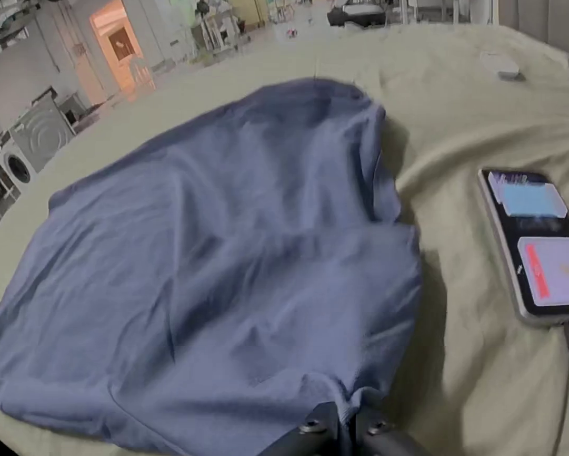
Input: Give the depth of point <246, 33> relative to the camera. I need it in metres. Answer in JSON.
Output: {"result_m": 5.591}
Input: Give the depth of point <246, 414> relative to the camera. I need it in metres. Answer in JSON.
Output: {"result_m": 0.136}
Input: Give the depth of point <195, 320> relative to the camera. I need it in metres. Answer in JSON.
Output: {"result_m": 0.201}
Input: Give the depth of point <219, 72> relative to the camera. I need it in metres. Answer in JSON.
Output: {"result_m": 0.849}
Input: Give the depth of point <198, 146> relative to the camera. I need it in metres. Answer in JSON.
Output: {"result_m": 0.409}
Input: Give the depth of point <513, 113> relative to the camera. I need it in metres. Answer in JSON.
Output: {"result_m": 0.290}
